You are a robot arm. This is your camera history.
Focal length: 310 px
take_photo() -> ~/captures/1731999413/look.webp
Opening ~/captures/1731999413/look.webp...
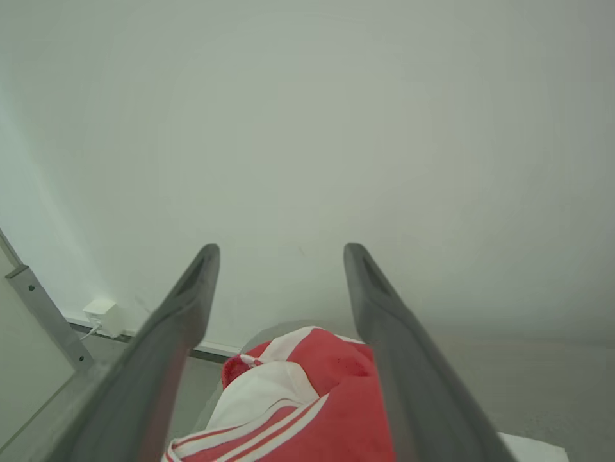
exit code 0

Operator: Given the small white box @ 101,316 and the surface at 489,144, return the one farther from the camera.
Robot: That would be the small white box @ 101,316.
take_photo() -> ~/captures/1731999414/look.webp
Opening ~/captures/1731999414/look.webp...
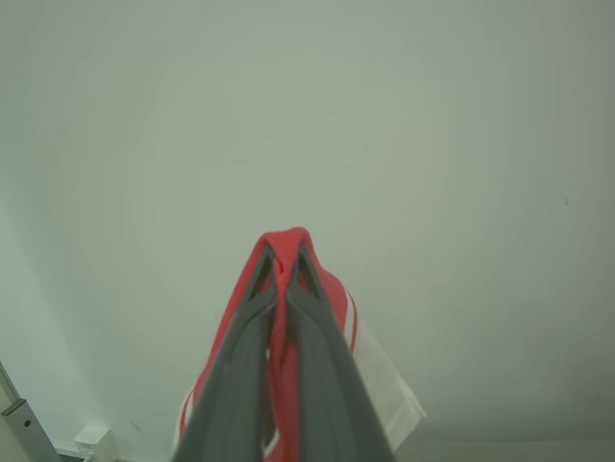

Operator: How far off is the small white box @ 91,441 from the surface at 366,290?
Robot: roughly 29.9 inches
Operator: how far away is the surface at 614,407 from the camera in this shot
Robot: The surface at 614,407 sits about 18.0 inches away.
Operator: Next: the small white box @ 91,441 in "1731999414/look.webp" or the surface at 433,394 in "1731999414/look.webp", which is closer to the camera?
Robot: The surface at 433,394 in "1731999414/look.webp" is closer to the camera.
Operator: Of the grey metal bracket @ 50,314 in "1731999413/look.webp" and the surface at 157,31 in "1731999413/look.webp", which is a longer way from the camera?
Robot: That's the grey metal bracket @ 50,314 in "1731999413/look.webp".
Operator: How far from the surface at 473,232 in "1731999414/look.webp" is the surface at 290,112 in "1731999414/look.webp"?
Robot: It's about 12.0 inches.
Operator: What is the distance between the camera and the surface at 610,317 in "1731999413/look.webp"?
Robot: 17.2 inches, roughly.
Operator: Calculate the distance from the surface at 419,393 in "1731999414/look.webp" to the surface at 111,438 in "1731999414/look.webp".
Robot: Roughly 28.8 inches.
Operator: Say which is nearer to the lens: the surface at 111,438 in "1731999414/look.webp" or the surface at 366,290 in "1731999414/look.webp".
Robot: It looks like the surface at 366,290 in "1731999414/look.webp" is nearer.
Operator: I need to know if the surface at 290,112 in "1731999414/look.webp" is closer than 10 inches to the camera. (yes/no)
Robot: No.
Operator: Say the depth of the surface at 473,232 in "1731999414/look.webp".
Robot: The camera is 17.6 inches from the surface at 473,232 in "1731999414/look.webp".
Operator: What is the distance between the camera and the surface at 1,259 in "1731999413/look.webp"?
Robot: Approximately 23.7 inches.
